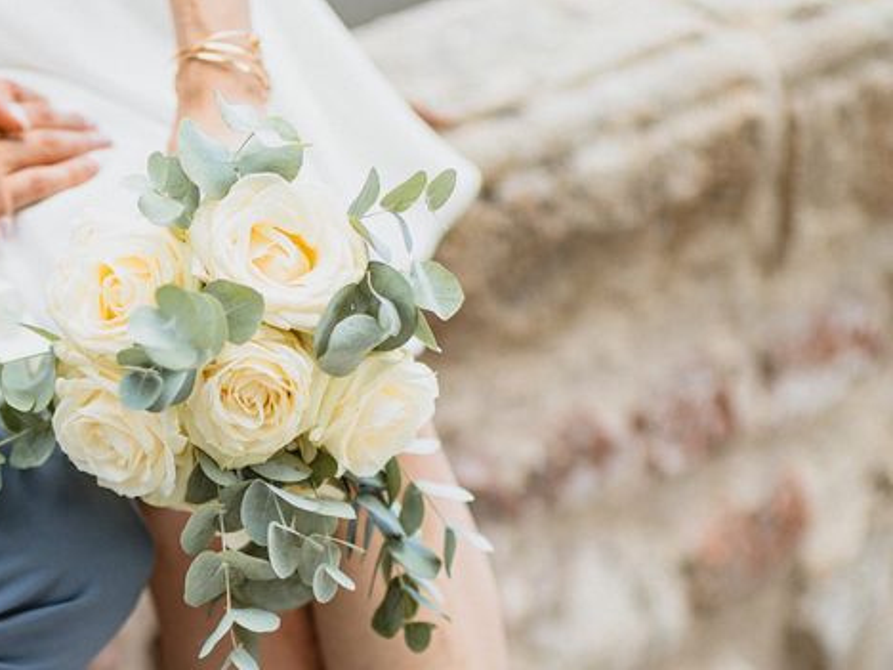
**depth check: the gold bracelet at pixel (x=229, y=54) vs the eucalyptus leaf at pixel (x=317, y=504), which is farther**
the gold bracelet

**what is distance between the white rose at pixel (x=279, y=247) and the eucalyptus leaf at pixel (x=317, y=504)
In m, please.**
0.15 m

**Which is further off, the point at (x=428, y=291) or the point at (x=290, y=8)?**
the point at (x=290, y=8)

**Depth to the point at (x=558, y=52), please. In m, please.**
2.24 m

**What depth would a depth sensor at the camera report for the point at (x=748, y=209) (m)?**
2.30 m

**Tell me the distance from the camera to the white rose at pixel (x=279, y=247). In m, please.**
1.54 m

